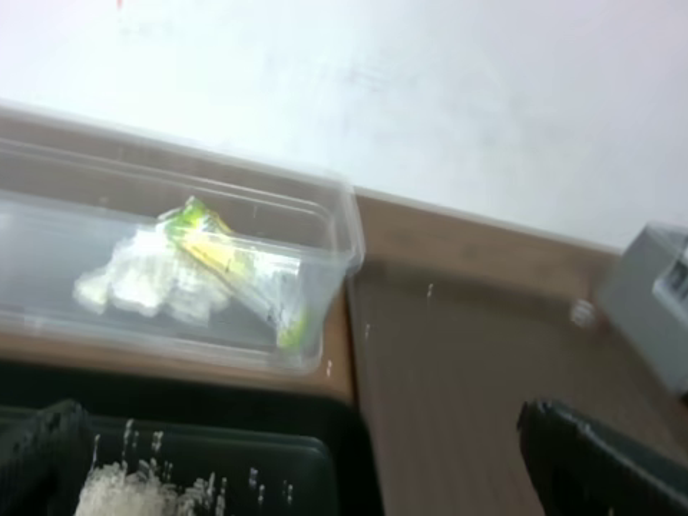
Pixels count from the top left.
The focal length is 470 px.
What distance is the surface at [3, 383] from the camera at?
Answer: 24.7 centimeters.
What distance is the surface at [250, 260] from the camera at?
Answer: 29.9 centimeters.
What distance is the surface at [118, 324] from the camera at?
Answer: 31.5 centimeters.
